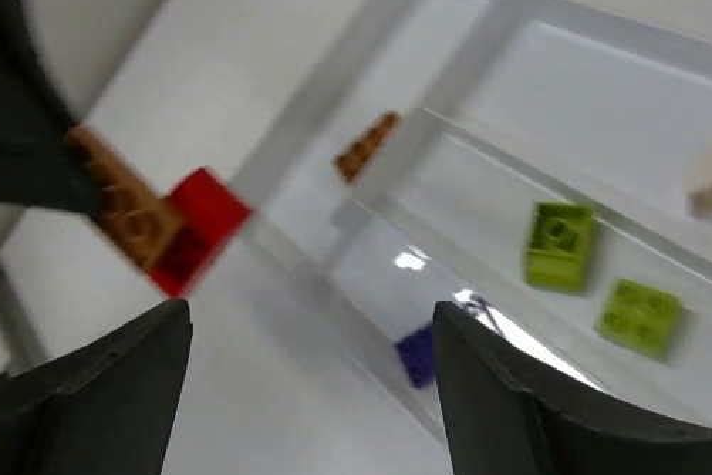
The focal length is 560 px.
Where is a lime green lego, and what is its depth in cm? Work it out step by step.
Position in the image: (638, 319)
Endpoints: (628, 347), (650, 287)
Size in pixels = √((650 - 628)² + (347 - 287)²) = 64 px
Physical size ≈ 3.3 cm
Depth = focal length · physical size / size in pixels = 560 · 3.3 / 64 = 28.9 cm
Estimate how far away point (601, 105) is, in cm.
35.0
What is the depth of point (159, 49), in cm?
66.6
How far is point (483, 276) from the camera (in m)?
0.36
